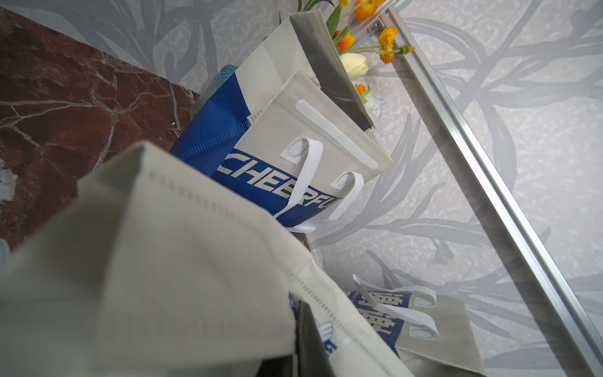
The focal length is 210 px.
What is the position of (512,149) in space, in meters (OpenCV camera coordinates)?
(0.393, -0.068, 0.381)

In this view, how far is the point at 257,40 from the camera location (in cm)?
45.7

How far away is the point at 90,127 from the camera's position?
271mm

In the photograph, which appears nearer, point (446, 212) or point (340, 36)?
point (340, 36)

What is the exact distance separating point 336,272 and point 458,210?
0.30 metres

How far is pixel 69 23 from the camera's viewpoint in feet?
1.06

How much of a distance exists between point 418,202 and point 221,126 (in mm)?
423

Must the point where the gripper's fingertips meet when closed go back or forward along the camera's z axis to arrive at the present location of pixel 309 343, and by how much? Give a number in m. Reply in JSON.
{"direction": "back", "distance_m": 0.026}

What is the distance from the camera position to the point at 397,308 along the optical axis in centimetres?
28.5

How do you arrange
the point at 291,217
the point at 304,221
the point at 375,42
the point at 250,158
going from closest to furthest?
1. the point at 250,158
2. the point at 291,217
3. the point at 304,221
4. the point at 375,42

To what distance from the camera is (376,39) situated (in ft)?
1.64

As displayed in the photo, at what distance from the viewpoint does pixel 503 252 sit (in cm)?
38.5

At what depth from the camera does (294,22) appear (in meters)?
0.18

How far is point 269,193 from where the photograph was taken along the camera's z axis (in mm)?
248

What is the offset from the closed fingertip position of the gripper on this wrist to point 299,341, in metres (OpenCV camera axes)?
(0.001, -0.003, -0.024)

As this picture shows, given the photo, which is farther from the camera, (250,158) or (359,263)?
(359,263)

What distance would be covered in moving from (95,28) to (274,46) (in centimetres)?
35.6

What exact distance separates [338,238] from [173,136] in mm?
427

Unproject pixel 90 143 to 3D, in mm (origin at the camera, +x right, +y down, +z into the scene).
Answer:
(-253, -54, 263)

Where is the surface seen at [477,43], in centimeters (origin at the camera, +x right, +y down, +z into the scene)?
(35.5, -26.4, 40.8)

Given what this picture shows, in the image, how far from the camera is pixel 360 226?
52.5 centimetres

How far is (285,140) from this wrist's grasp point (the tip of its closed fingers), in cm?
14.3

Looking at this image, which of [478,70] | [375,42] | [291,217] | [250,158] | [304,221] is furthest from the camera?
[375,42]

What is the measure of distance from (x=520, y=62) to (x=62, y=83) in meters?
0.71

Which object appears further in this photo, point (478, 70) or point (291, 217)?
point (478, 70)

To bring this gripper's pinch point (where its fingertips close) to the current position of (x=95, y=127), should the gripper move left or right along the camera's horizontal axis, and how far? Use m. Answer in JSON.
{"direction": "left", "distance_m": 0.260}

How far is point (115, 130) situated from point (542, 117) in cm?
67.7
